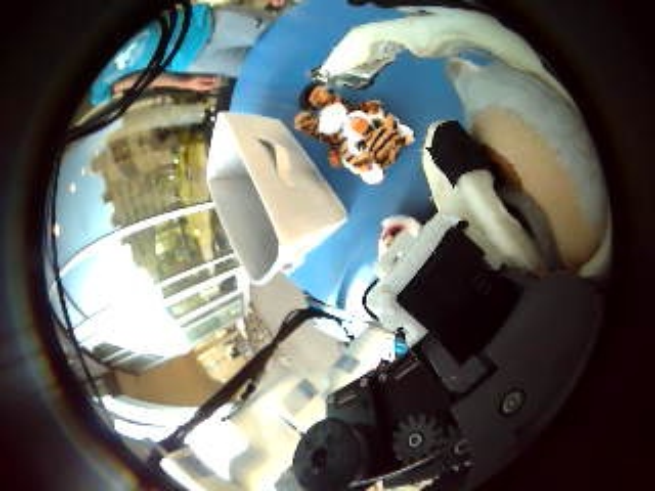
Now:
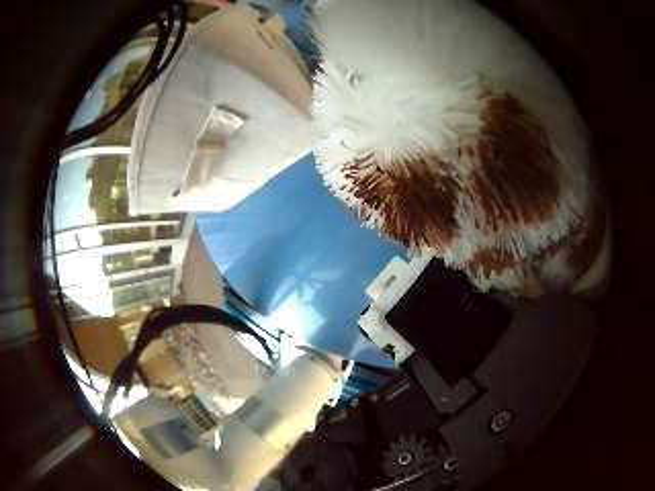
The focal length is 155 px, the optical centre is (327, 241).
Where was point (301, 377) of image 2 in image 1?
[367, 337]
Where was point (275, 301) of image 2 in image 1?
[344, 298]
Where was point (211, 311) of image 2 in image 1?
[309, 313]
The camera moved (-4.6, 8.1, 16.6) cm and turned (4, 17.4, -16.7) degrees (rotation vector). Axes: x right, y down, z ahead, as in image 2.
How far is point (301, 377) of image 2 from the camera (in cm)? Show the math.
In image 1: (367, 337)
Lens distortion: too large to triangulate
Depth ≈ 18.3 cm
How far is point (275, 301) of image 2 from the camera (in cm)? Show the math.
In image 1: (344, 298)
Lens distortion: small
Corrected for the turn = (344, 298) rotated by (-4, -17.4, 16.7) degrees = (277, 308)
Parallax in y = 308 - 301 = 7 px, too small to triangulate
Depth ≈ 20.7 cm
